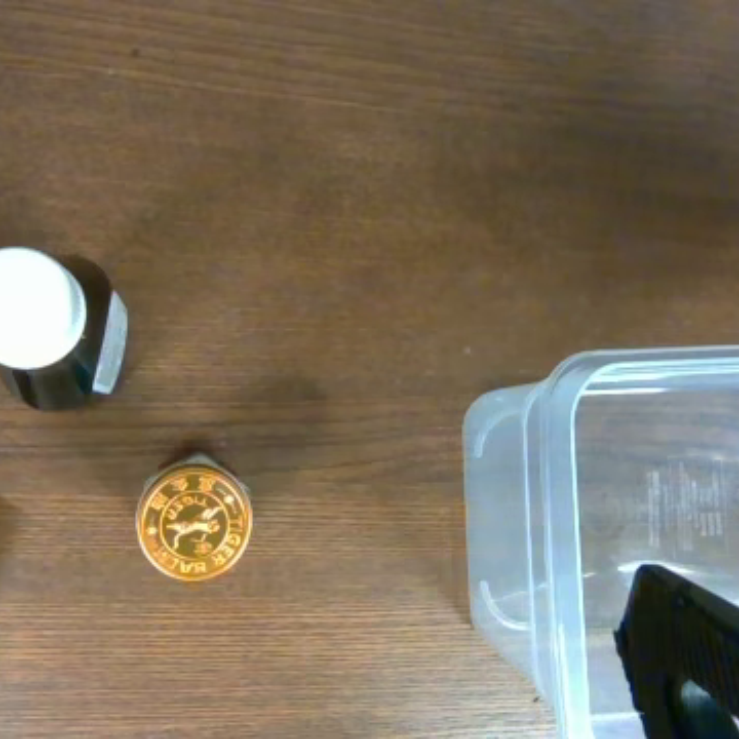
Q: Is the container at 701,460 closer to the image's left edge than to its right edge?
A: no
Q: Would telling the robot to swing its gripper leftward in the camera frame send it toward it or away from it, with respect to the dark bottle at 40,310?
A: toward it
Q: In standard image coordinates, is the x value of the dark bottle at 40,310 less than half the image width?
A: yes
